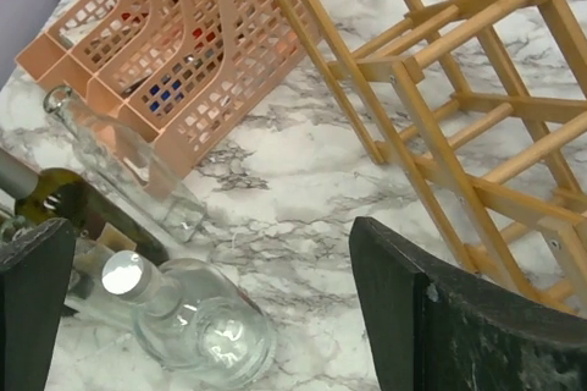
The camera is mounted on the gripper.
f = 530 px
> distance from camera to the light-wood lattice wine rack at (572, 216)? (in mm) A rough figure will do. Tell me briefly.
281 mm, roughly.
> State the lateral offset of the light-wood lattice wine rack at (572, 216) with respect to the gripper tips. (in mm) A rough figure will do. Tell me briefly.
Looks like 188 mm to the right.
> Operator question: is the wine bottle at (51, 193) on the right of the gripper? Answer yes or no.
No
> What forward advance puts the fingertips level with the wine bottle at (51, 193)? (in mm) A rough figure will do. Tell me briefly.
About 196 mm, forward only.
